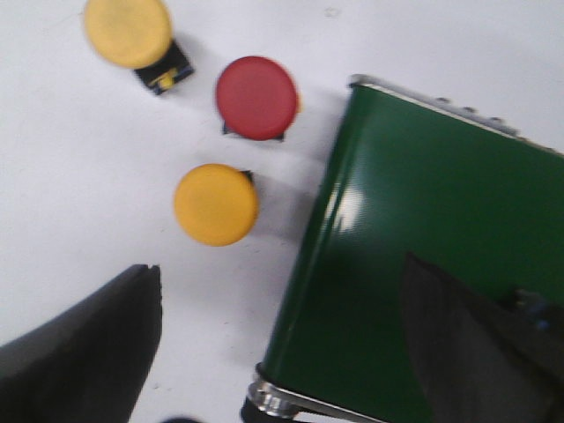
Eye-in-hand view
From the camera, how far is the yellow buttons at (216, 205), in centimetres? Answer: I'd estimate 19.4cm.
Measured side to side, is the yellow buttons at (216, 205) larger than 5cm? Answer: no
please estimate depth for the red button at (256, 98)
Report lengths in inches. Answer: 7.6in.
